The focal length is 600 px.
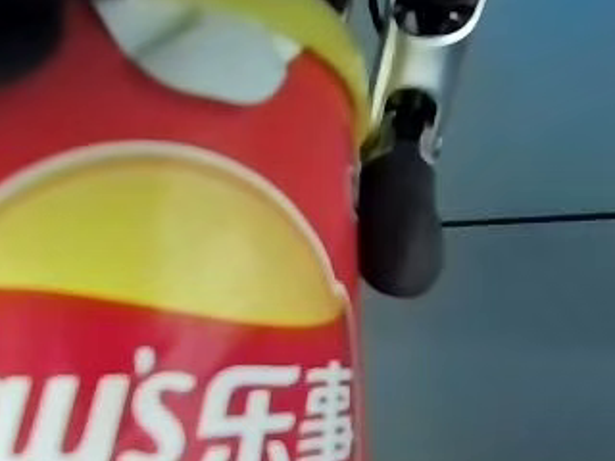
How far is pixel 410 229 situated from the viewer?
0.345 feet

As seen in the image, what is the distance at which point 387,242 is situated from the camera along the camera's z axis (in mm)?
105

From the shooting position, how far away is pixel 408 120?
11.1cm

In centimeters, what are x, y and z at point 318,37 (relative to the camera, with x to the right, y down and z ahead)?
(0.1, -2.1, 6.9)

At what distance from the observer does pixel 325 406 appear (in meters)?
0.063

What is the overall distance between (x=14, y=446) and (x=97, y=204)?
23 millimetres

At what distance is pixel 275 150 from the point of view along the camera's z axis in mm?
63

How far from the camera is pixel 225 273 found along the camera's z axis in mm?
58

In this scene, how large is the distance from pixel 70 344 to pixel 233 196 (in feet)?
0.068

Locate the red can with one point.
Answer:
(102,433)

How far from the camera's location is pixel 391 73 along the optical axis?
110mm

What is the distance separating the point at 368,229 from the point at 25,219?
6.5 cm

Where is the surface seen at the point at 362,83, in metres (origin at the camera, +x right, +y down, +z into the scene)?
(0.007, -0.018, 0.079)

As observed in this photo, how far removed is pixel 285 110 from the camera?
0.211 ft

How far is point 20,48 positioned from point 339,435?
0.162ft
